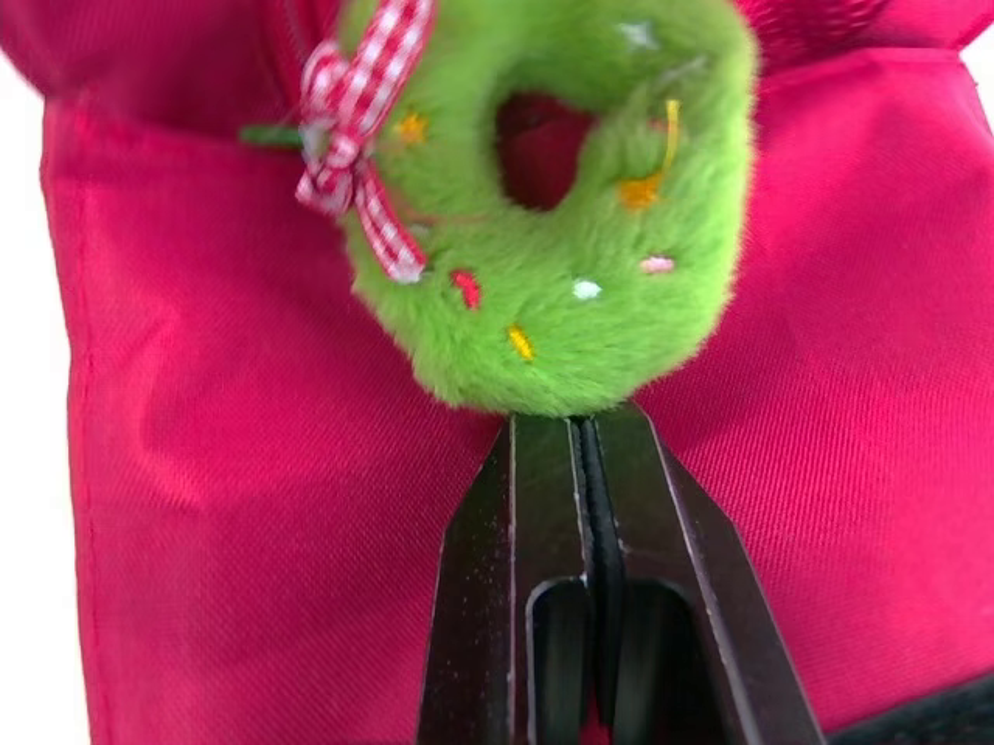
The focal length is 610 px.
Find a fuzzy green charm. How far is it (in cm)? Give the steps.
Pixel: (553, 311)
Edge pixels: (390, 196), (743, 213)
Span in the image = √((743 - 390)² + (213 - 196)²) = 353 px
True span ≈ 4.5 cm
Distance = focal length · true span / span in the image = 610 · 4.5 / 353 = 7.8 cm
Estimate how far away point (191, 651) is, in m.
0.086
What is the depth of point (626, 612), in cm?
5.8
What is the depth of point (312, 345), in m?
0.099
